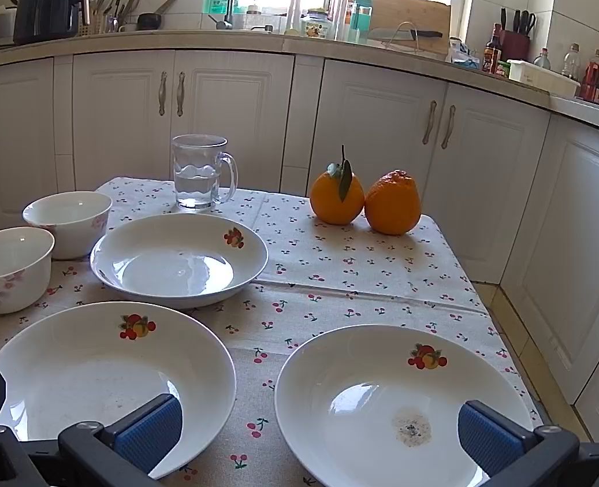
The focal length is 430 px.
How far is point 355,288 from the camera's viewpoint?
45.7cm

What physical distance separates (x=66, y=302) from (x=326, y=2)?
65.29 inches

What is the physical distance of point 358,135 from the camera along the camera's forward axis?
50.71 inches

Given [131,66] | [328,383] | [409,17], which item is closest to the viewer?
[328,383]

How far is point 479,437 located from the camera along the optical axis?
105 mm

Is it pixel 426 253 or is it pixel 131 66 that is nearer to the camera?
pixel 426 253

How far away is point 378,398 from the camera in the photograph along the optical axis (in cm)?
29.8

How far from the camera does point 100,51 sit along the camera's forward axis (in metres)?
1.169

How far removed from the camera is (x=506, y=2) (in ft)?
4.804

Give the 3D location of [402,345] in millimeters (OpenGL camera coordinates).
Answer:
(83, -81, -333)

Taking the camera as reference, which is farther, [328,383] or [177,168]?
[177,168]

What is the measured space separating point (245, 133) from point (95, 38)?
1.960 ft

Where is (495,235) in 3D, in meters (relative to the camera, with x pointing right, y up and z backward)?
(0.678, 0.043, -1.393)

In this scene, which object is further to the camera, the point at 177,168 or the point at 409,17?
the point at 409,17

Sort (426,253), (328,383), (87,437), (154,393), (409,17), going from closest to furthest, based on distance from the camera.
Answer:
(87,437) → (154,393) → (328,383) → (426,253) → (409,17)

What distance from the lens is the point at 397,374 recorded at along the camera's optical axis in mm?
321

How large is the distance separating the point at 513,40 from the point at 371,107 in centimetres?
77.8

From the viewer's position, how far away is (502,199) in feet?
4.377

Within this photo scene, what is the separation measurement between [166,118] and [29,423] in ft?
3.950

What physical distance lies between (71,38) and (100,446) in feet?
4.846

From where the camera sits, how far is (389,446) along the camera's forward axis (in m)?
0.255

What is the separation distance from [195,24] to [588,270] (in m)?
1.655

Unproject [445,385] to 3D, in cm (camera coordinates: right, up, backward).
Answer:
(11.4, -10.9, -30.9)
